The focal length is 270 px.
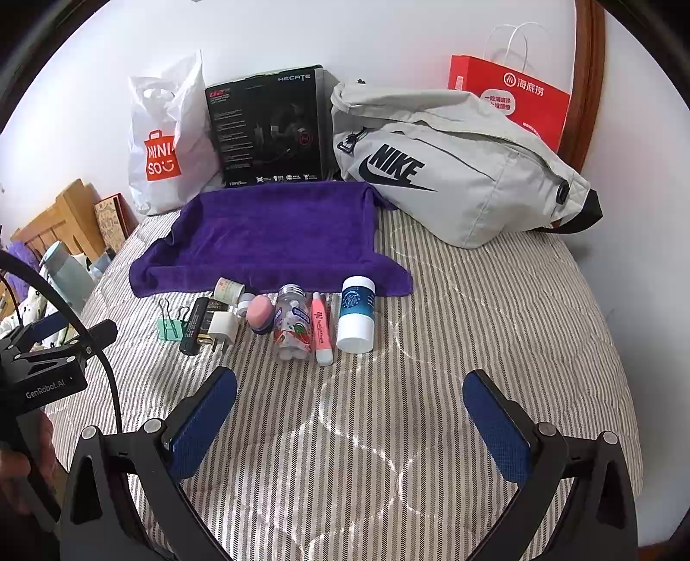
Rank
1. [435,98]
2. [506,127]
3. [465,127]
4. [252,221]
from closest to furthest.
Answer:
1. [506,127]
2. [465,127]
3. [435,98]
4. [252,221]

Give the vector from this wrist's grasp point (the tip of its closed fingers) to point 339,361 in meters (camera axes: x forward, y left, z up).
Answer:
(0.129, 0.012, -0.031)

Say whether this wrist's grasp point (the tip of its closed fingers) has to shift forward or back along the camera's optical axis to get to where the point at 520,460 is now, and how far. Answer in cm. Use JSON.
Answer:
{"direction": "back", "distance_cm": 7.3}

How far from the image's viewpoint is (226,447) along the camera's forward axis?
19.6cm

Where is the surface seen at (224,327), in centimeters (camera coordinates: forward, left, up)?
(25.8, 13.4, -3.6)

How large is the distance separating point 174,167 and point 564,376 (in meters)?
0.688

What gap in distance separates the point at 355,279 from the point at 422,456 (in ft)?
0.615

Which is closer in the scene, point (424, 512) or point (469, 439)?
point (424, 512)

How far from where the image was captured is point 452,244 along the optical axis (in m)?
0.362

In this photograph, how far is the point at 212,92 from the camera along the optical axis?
32.7cm

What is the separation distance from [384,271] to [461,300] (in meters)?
0.101

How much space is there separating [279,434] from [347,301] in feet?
0.476

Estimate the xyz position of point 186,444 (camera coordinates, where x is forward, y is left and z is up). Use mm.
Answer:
(62, 52, -48)

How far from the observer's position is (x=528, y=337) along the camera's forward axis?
0.869 ft

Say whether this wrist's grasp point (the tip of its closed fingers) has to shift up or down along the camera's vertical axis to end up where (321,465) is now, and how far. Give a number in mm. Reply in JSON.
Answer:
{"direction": "down", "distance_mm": 110}

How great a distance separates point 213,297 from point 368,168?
299 millimetres

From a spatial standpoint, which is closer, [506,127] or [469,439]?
[469,439]

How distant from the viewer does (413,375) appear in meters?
0.245

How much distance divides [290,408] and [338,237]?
0.241m

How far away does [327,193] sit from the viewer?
1.385 feet

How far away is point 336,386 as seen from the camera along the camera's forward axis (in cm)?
24.1

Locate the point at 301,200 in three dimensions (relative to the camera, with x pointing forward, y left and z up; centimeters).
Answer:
(42.8, 8.3, 15.9)

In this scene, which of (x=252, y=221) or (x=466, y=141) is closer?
(x=466, y=141)

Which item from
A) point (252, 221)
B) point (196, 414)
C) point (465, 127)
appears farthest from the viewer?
point (252, 221)

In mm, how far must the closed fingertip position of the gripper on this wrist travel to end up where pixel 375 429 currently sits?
118

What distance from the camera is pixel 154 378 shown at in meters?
0.236

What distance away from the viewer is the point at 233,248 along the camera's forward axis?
365 millimetres
